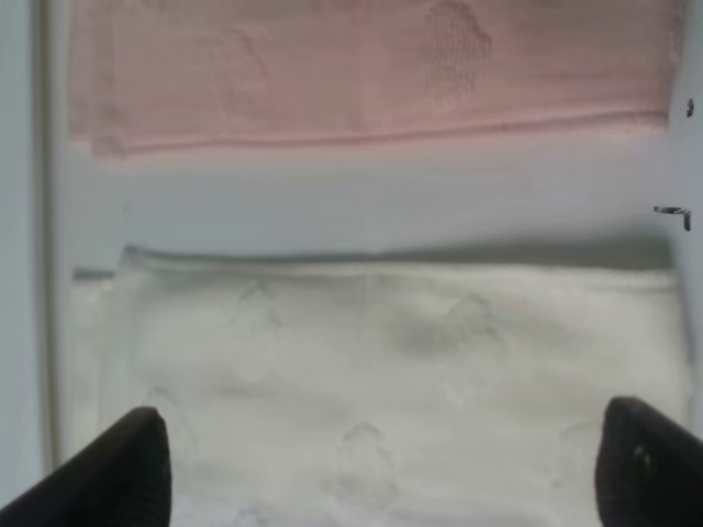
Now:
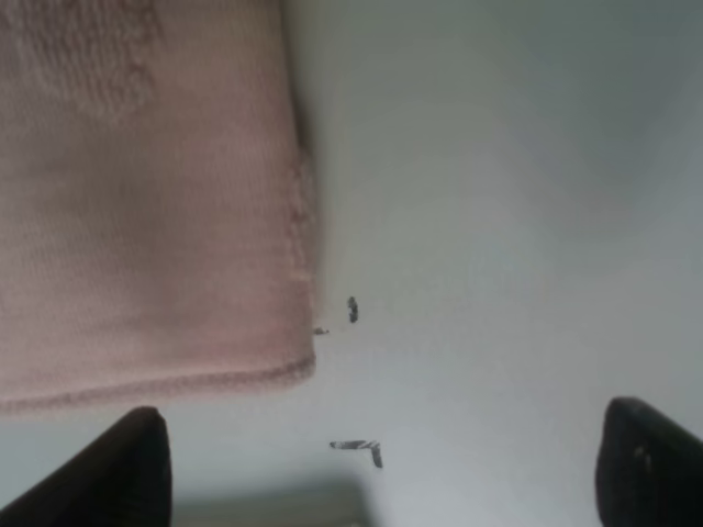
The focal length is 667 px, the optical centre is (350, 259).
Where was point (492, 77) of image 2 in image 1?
out of view
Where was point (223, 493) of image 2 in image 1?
[564, 236]
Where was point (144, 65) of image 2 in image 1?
out of view
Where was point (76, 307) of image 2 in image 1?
[516, 71]
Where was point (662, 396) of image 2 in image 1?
out of view
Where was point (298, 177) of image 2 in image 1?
out of view
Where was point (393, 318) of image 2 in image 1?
out of view
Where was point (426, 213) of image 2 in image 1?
out of view
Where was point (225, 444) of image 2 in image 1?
[575, 198]
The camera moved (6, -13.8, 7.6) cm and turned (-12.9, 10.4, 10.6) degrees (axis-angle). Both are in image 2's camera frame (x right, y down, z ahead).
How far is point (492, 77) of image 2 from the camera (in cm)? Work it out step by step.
Match in image 1: out of view, so can't triangulate
Estimated depth ~ 13.7 cm
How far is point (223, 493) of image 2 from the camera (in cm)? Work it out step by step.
Match in image 1: (564, 236)
Lens distortion: small
Corrected for the turn = (564, 236) rotated by (12.9, -10.4, -10.6) degrees = (421, 58)
Shift in y = 58 - 493 = -435 px
Pixels from centre = 58 - 259 = -201 px
Depth = (focal length * move down - pixels from centre * move ahead) / shift = (667 * (-13.8) - (-201) * 7.6) / (-435) = (-9204.6 - (-1527.6)) / (-435) = -7677 / (-435) = 17.6 cm
